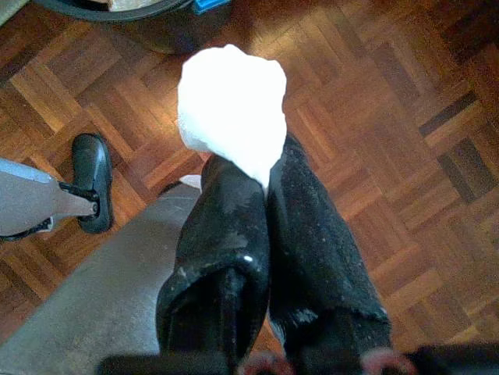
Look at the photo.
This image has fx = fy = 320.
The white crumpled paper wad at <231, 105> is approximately 2.6 cm in width.
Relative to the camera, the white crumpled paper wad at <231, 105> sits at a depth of 6.6 cm.
